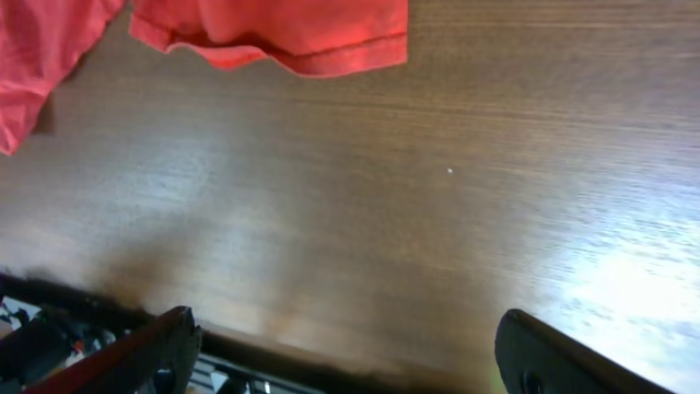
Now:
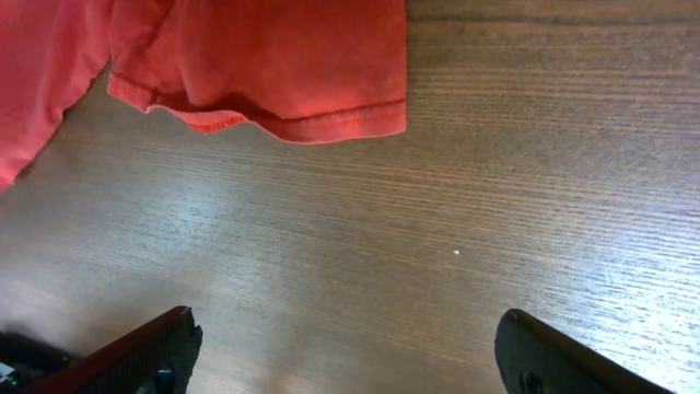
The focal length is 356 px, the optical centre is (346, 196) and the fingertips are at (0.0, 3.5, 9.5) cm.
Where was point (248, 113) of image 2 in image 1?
[266, 48]
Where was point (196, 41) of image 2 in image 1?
out of view
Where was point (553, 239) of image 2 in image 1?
[532, 154]
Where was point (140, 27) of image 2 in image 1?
out of view
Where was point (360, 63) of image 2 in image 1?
[367, 1]
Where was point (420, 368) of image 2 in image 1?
[416, 277]
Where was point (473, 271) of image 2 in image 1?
[463, 187]
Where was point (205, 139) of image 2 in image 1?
[220, 79]
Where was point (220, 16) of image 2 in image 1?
out of view
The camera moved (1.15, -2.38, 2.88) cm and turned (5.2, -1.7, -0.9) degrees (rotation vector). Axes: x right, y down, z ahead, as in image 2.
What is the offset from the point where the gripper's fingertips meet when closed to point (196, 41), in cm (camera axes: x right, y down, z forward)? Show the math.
Match in image 1: out of view, so can't triangulate
Depth ≈ 17.7 cm
Right of the camera ≈ -7.6 cm
Down from the camera ≈ -7.8 cm
Offset = (right, down, depth) - fingertips = (-7.6, -7.8, 17.7) - (0.0, 3.5, 9.5) = (-7.6, -11.3, 8.2) cm
Between the fingers? no
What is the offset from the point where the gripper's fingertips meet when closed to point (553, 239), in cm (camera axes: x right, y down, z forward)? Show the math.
Match in image 1: (532, 154)
Lens distortion: small
Without the rotation = (532, 154) rotated by (-5.2, 1.7, 0.9) degrees = (545, 189)
Shift in y = 189 - 239 = -50 px
Pixels from centre = 189 - 196 = -7 px
Depth = (focal length · move down - pixels from centre · move ahead) / shift = (356 · (-2.38) - (-7) · 2.88) / (-50) = (-847.28 - (-20.16)) / (-50) = -827.12 / (-50) = 16.5 cm
Right of the camera = (x - centre x) · depth / focal length = (553 - 346) · 16.5 / 356 = 9.6 cm
Down from the camera = (y - centre y) · depth / focal length = (239 - 196) · 16.5 / 356 = 2.0 cm
Offset = (right, down, depth) - fingertips = (9.6, 2.0, 16.5) - (0.0, 3.5, 9.5) = (9.6, -1.5, 7.0) cm
Between the fingers? no
